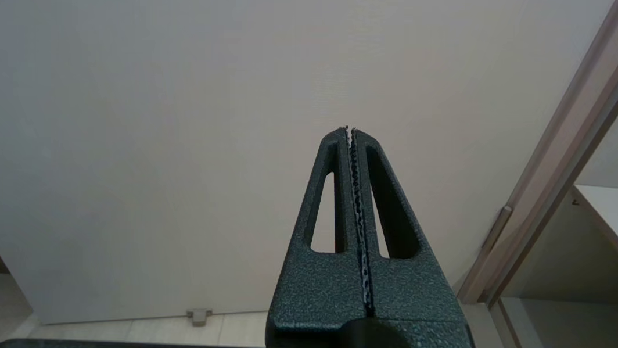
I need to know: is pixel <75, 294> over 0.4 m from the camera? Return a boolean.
true
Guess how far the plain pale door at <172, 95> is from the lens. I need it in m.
0.505 m
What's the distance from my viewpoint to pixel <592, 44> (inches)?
19.5 in
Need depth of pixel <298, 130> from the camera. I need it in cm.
55.3 cm
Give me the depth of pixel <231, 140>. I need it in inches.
21.9 in
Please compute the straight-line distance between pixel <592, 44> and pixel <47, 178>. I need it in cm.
82.3 cm
